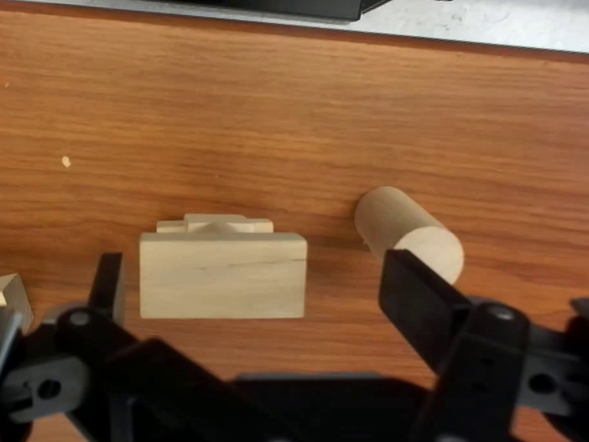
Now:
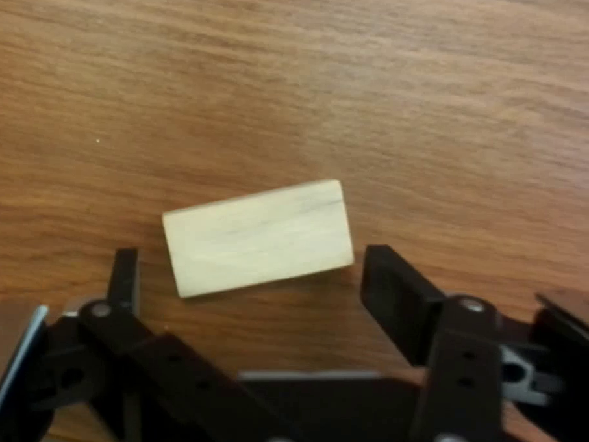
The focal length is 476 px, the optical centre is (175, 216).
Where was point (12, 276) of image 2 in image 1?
out of view
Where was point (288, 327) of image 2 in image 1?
out of view
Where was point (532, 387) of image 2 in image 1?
on the gripper
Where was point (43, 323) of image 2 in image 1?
on the gripper
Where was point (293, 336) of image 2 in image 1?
out of view
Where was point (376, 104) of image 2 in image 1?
hidden
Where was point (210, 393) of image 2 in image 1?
on the gripper
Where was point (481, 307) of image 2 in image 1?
on the gripper
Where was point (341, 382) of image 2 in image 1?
on the gripper
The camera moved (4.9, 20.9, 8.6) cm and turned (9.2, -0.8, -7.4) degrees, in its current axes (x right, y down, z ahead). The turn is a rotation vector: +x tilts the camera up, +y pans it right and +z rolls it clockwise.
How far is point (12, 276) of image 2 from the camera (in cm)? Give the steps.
Match in image 1: out of view, so can't triangulate
Estimated depth ≈ 18.8 cm
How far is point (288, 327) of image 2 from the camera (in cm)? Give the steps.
Match in image 1: out of view, so can't triangulate
Estimated depth ≈ 18.6 cm
